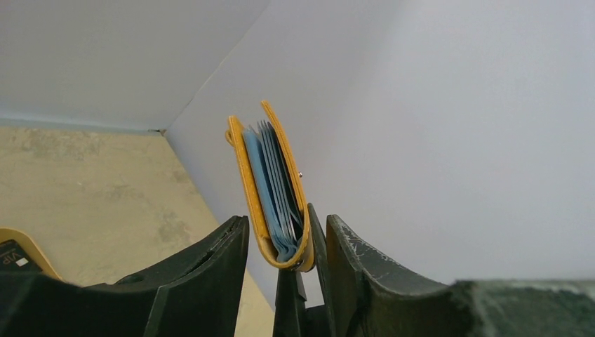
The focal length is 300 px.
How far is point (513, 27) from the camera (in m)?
0.56
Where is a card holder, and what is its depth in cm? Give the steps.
Location: (276, 199)
Edges: (246, 197), (300, 181)
Span in the image = sqrt((300 - 246)^2 + (197 - 181)^2) = 56 px
True span: about 2.2 cm
Depth = focal length * true span / span in the image = 300 * 2.2 / 56 = 11.8 cm
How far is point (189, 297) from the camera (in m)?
0.07
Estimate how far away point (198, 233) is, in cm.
74.2
